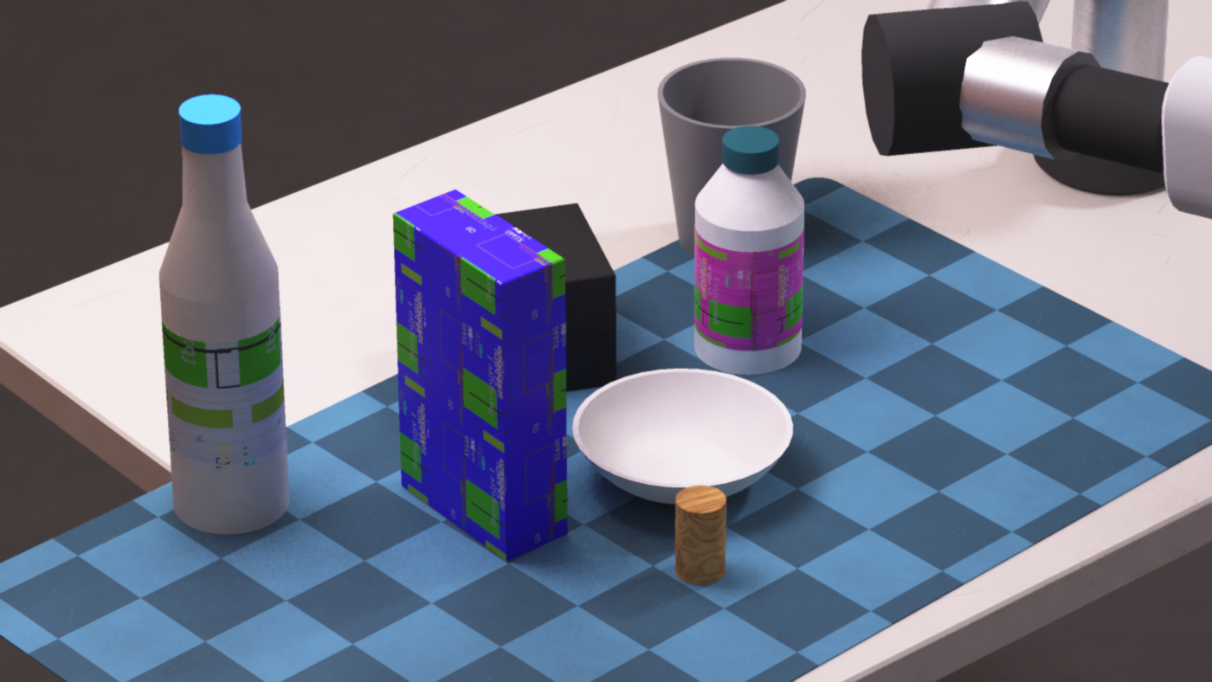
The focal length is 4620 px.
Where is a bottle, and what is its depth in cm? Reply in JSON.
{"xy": [222, 337], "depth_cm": 230.3}
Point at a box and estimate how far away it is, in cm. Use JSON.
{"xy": [481, 373], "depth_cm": 229.9}
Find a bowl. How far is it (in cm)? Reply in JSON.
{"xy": [682, 432], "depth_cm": 243.6}
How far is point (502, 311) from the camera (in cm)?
226.4
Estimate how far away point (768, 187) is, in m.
2.45
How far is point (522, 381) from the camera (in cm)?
229.4
